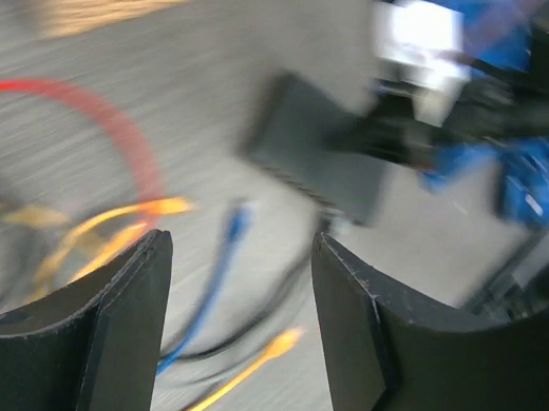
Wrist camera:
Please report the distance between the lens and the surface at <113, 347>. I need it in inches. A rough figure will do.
~3 inches
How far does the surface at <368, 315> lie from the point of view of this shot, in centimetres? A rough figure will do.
~8 centimetres
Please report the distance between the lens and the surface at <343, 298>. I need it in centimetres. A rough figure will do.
~10 centimetres
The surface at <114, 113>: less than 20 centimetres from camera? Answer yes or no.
no
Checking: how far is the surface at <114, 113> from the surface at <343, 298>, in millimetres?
~308 millimetres
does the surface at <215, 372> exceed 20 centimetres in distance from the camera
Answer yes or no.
yes
